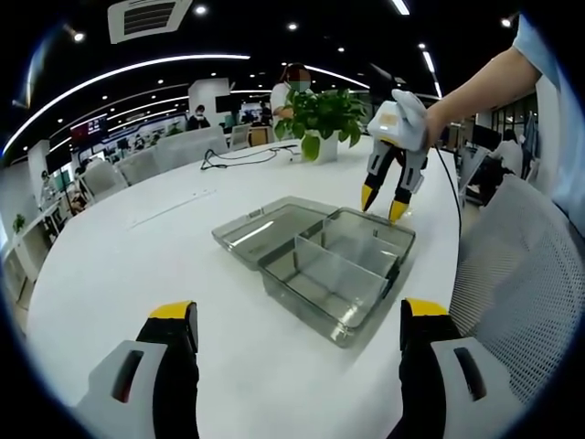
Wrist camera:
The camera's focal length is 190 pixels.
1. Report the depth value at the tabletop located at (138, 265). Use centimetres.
about 23.2 cm
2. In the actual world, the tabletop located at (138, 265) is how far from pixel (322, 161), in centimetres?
about 64.6 cm
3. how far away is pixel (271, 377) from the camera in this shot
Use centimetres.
about 11.9 cm
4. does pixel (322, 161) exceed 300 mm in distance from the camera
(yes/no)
yes
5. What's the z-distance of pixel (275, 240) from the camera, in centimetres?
about 24.4 cm
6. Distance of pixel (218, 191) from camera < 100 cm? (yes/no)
yes
